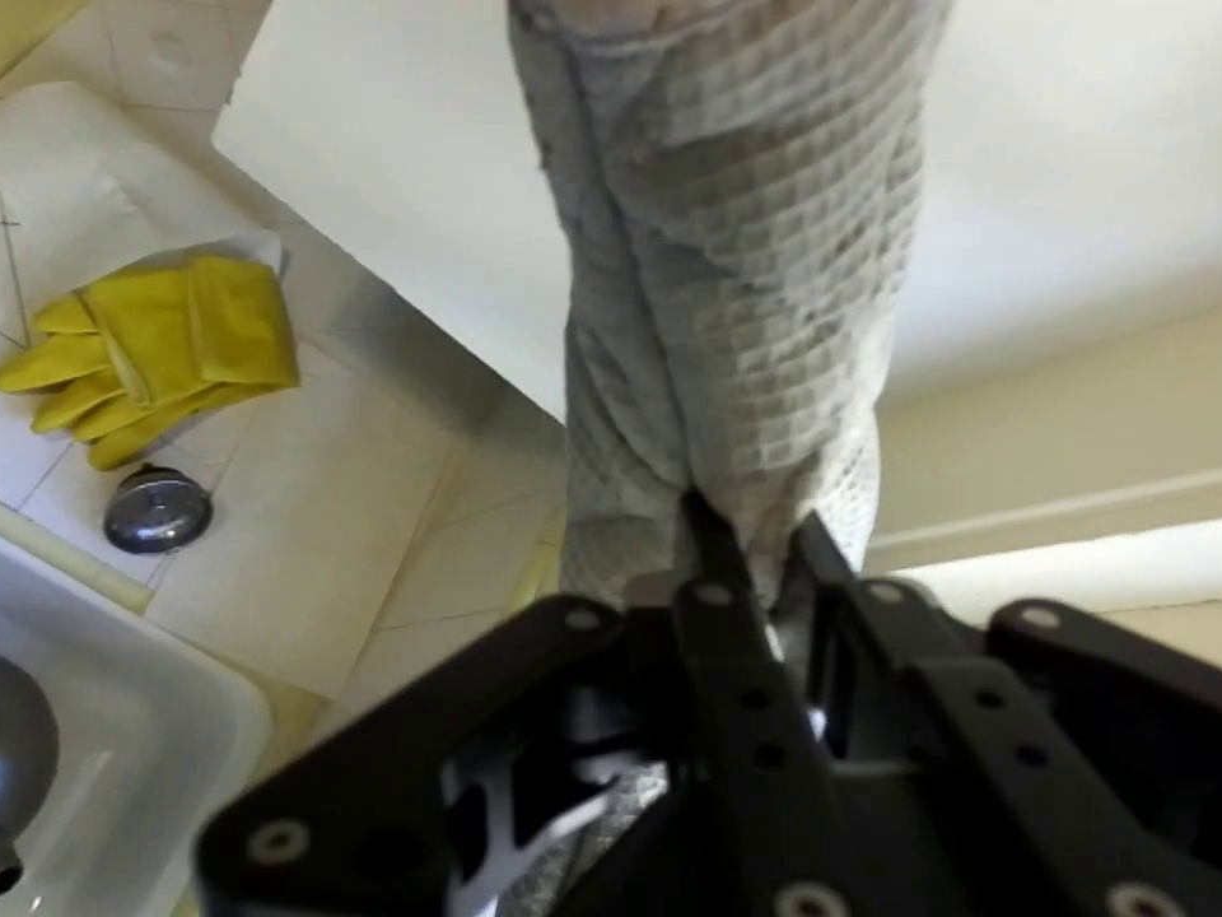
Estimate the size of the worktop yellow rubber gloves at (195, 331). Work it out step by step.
True size ≈ 21.8 cm
Edge pixels: (40, 403), (281, 293)
Size in the image = √((281 − 40)² + (403 − 293)²) = 265 px
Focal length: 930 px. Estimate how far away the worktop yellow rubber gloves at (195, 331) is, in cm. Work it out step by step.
Distance from the camera = focal length × true size / size in the image = 930 × 21.8 / 265 = 76.5 cm
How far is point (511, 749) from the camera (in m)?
0.103
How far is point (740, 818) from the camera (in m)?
0.078
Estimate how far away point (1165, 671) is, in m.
0.109
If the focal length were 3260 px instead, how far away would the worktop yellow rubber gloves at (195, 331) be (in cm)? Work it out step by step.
Distance from the camera = focal length × true size / size in the image = 3260 × 21.8 / 265 = 268.2 cm
